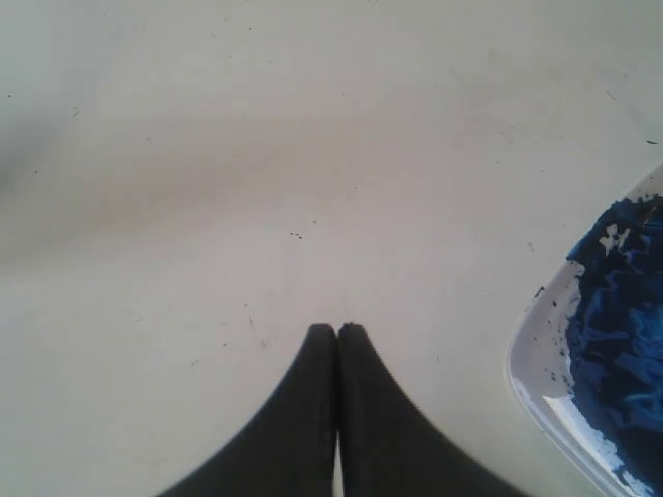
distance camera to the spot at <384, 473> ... 2.5 inches
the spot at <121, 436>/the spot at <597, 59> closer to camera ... the spot at <121, 436>
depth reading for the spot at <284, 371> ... 10.1 inches
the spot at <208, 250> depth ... 12.5 inches
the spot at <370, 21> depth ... 21.4 inches
